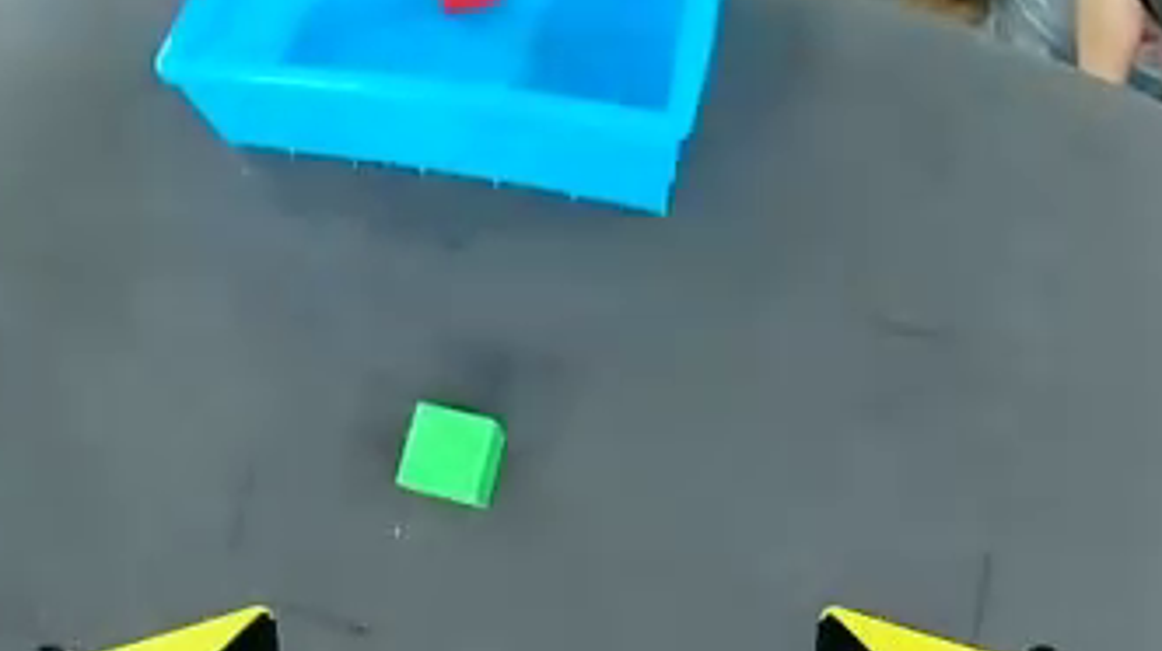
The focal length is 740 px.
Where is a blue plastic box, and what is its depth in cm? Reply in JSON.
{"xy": [313, 43], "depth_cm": 33.9}
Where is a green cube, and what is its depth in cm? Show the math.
Position in the image: (453, 453)
Opposite edges: (409, 442), (499, 468)
Size in pixels = √((499 - 409)² + (468 - 442)²) = 94 px
Physical size ≈ 3.3 cm
Distance from the camera = focal length × physical size / size in pixels = 740 × 3.3 / 94 = 26.0 cm
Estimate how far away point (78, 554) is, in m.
0.274
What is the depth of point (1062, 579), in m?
0.249
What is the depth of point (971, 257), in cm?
28.9
